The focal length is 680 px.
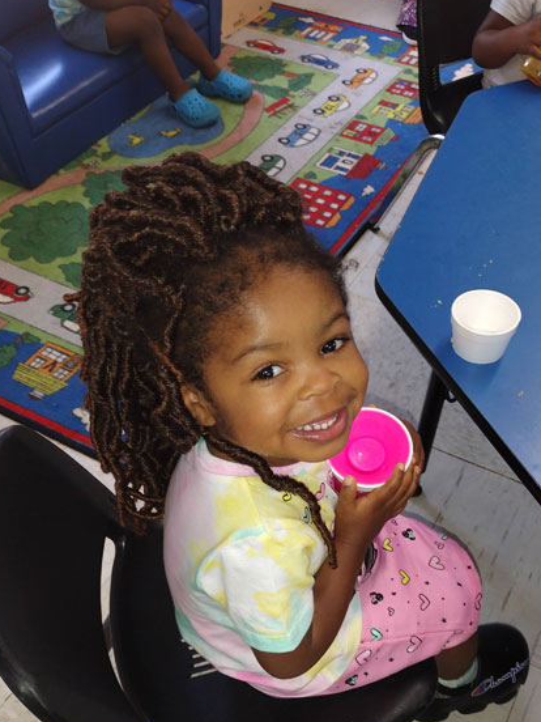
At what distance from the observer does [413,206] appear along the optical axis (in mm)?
1344

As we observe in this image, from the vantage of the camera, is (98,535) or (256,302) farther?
(98,535)

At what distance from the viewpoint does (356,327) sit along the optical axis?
2217mm

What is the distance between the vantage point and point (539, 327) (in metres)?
1.10

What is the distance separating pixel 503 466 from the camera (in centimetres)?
183

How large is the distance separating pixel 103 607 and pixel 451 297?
42.7 inches

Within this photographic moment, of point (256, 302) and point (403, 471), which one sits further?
point (403, 471)

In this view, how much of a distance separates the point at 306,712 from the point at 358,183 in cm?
224

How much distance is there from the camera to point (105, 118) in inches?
120

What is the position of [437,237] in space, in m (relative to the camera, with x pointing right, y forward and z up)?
(0.31, 1.26, 0.23)

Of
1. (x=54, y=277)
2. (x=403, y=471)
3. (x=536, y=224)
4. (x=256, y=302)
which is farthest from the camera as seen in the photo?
(x=54, y=277)

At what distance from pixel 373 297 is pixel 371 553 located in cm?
138

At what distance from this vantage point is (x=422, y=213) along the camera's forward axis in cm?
132

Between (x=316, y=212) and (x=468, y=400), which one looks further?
(x=316, y=212)

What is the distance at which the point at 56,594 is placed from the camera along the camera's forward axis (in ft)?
2.81

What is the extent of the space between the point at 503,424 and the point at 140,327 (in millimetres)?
528

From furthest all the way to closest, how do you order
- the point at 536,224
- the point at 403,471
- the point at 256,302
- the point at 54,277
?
the point at 54,277, the point at 536,224, the point at 403,471, the point at 256,302

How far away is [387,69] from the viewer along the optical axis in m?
3.48

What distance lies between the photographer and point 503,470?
5.95ft

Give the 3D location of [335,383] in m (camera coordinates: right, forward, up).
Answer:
(0.08, 0.80, -0.03)

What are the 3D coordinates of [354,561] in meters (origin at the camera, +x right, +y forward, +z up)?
(0.11, 0.88, -0.27)

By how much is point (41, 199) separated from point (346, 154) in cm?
125

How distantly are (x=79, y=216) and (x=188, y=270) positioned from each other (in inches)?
81.5
